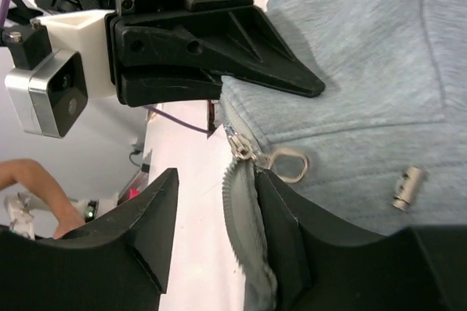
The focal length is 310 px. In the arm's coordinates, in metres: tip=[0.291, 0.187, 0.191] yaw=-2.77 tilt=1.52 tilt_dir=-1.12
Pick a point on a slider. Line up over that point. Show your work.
Slider: pixel (242, 148)
Going straight down, the gripper lands at: (442, 238)
Error right in the image ≈ 0.012 m (as if seen from straight overhead; perspective puts the point's pixel left of the landing spot)
Error up in the image ≈ 0.014 m
Image right, in the arm's axes = (cos(yaw), sin(yaw)) = (cos(-2.77), sin(-2.77)) = (-0.932, -0.363)
Image up, in the arm's axes = (-sin(yaw), cos(yaw)) = (0.363, -0.932)
Move = error right · image right + error up · image up = 0.012 · (-0.932, -0.363) + 0.014 · (0.363, -0.932) = (-0.006, -0.017) m
Target = tip + move = (0.291, 0.187) + (-0.006, -0.017) = (0.285, 0.170) m
Length of the move = √((-0.006)² + (-0.017)²) = 0.018 m
Already lined up (within 0.02 m)? 0.018 < 0.02, so yes
